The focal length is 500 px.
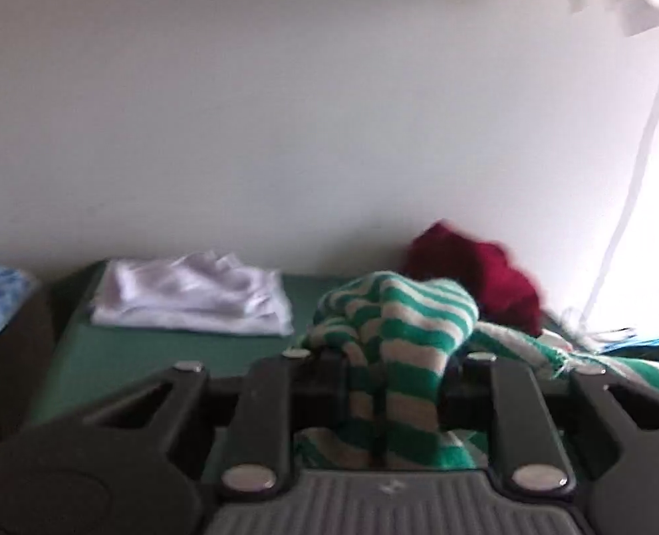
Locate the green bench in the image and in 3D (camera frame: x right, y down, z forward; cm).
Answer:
[116, 357], at (-25.7, 11.0, 55.7)

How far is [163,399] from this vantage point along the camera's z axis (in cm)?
9.3

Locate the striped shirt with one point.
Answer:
[401,323]

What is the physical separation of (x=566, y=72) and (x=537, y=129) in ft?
0.425

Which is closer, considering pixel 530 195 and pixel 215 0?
pixel 215 0

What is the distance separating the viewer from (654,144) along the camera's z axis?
93.6cm

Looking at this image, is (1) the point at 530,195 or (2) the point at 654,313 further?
(2) the point at 654,313

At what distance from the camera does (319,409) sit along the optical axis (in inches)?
3.90

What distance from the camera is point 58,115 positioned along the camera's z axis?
2.242 ft

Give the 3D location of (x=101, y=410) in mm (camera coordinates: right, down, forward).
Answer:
(-42, 26, 82)

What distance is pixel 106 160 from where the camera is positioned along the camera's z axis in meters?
0.728

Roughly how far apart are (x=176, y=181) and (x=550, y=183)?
70.0 centimetres

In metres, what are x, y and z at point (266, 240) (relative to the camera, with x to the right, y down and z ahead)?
(-0.105, -0.045, 0.834)

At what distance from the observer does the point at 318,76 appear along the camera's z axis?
2.461 feet

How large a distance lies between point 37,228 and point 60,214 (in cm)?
5.2

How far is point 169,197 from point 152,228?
0.196 feet

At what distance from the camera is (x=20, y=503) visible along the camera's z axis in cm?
5.4

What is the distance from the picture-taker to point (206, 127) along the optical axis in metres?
0.744

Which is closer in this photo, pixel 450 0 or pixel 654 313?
pixel 450 0
